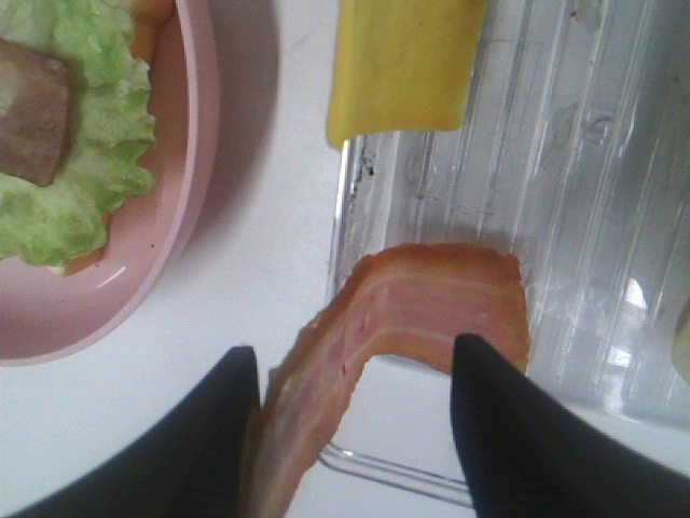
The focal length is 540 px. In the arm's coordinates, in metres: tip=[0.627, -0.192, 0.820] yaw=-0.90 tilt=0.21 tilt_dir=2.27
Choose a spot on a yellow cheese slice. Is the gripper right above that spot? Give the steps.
Yellow cheese slice: at (405, 66)
Going straight down, the gripper lands at: (362, 327)
Error right in the image ≈ 0.006 m
Error up in the image ≈ 0.063 m
Image right, in the arm's axes = (cos(yaw), sin(yaw)) = (cos(-0.90), sin(-0.90)) = (0.622, -0.783)
Image up, in the arm's axes = (-sin(yaw), cos(yaw)) = (0.783, 0.622)
Move = error right * image right + error up * image up = 0.006 * (0.622, -0.783) + 0.063 * (0.783, 0.622) = (0.053, 0.034) m
New position = tip + move = (0.627, -0.192) + (0.053, 0.034) = (0.680, -0.158) m
Distance to move = sqrt(0.053^2 + 0.034^2) = 0.063 m
Lined up (within 0.02 m)? 0.063 >= 0.02, so no
